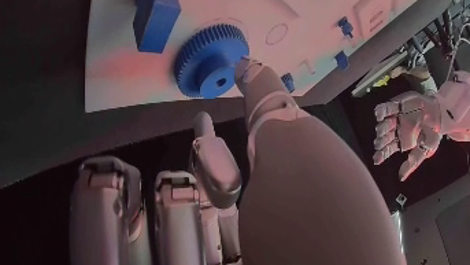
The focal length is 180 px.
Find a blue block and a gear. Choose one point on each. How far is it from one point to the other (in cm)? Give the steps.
Blue block: at (155, 10), depth ≈ 5.7 cm
Gear: at (210, 59), depth ≈ 12.0 cm
Offset in the image plane ≈ 1.1 cm
Depth offset = 12.0 - 5.7 = 6.3 cm
Straight-line distance = sqrt(offset in the image plane^2 + depth offset^2) = sqrt(1.1^2 + 6.3^2) = 6.4 cm
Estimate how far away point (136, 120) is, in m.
0.163
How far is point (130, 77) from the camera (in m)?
0.110
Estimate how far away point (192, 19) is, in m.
0.099
